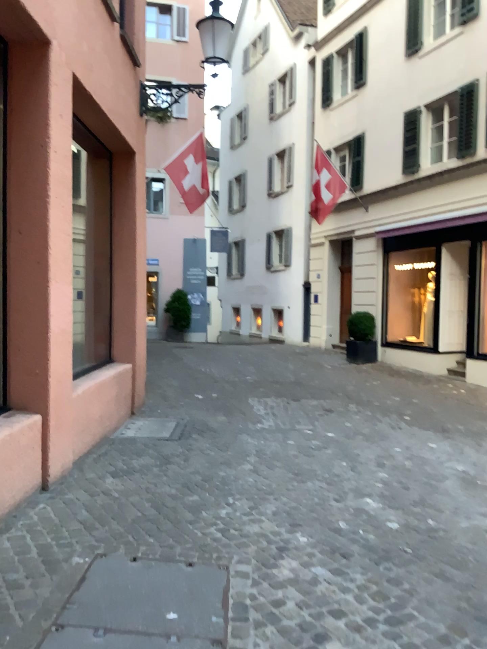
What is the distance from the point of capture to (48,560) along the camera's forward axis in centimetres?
273

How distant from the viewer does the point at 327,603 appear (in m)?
2.55

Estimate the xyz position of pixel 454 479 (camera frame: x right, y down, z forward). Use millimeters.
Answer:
(1852, 1417, 4742)

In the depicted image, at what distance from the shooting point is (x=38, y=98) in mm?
3828

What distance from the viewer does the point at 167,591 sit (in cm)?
254

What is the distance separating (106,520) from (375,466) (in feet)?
8.38

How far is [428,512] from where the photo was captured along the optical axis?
3914mm

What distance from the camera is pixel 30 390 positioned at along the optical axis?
153 inches

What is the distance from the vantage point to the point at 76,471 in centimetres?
416

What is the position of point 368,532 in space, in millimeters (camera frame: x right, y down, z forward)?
(794, 1364, 3434)

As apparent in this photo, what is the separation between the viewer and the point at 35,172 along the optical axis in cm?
385

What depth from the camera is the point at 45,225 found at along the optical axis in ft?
12.8

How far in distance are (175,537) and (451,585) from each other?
4.99ft

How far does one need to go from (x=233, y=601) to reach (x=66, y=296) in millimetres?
2611

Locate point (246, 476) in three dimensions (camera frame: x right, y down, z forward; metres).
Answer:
(0.03, 1.28, 4.34)

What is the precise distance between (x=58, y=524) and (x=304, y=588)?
1471 mm
